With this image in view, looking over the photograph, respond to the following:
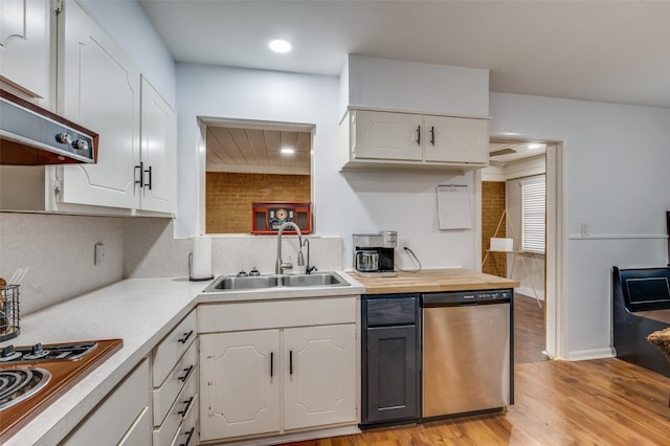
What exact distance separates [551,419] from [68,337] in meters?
2.58

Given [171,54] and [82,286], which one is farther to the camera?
[171,54]

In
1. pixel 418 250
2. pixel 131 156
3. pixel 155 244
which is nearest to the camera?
pixel 131 156

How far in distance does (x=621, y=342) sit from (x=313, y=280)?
2922 millimetres

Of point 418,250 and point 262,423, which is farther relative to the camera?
point 418,250

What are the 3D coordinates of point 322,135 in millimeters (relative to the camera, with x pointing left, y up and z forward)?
(94, 683, 2391)

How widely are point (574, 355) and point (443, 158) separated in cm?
229

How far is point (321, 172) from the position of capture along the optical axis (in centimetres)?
239

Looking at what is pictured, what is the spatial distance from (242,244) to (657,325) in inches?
133

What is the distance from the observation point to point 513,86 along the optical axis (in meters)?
2.60

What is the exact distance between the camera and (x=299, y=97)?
2.36m

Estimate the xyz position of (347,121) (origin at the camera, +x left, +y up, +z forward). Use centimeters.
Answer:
(-8, 71, 214)

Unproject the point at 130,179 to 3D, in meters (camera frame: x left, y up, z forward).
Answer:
(0.95, 0.20, 1.42)

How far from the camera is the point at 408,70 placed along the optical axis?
2.23 m

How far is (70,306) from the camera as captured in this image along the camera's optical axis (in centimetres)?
137

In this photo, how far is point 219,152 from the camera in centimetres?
416

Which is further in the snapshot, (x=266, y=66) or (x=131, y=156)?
(x=266, y=66)

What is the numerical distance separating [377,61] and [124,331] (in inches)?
84.6

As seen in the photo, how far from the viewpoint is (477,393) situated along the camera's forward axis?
1905mm

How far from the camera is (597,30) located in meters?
1.84

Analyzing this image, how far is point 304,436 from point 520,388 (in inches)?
65.8

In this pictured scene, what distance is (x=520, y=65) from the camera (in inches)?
88.6

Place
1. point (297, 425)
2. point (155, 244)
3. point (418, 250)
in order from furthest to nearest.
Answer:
point (418, 250) > point (155, 244) > point (297, 425)
